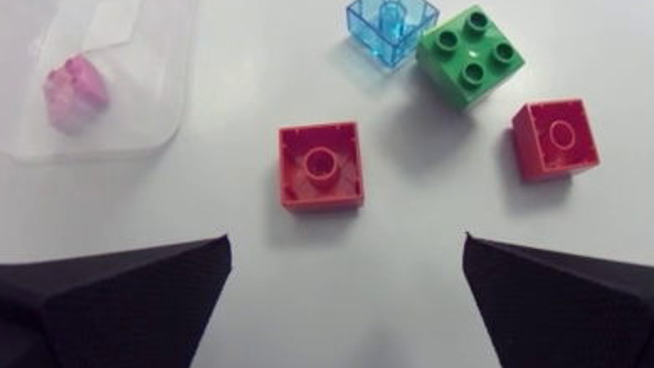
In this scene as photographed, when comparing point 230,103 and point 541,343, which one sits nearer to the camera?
point 541,343

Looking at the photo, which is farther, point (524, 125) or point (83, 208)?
point (83, 208)

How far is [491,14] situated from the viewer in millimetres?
180

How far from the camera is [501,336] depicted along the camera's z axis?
0.292 feet

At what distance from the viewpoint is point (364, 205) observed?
0.164m

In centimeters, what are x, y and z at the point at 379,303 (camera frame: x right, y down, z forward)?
(2.1, 5.1, 15.5)

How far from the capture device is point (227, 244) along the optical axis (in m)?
0.118

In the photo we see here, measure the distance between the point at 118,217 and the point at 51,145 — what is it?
0.245 feet

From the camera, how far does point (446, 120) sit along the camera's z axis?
0.555ft

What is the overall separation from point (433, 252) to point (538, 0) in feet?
0.522

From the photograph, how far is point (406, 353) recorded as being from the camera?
149 millimetres

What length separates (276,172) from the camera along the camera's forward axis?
0.171 meters

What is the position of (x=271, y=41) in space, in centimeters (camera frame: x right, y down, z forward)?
(-3.0, -7.4, 18.7)

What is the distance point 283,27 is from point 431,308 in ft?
0.511

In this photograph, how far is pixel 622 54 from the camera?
16.8cm

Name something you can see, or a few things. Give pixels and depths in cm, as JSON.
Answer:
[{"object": "red brick", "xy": [323, 165], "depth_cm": 15.6}, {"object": "pinkish brick", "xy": [73, 95], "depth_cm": 17.6}, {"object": "light green brick", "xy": [475, 54], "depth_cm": 13.2}, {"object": "blue brick", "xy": [391, 16], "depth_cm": 16.1}]

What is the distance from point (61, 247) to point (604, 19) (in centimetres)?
34.8
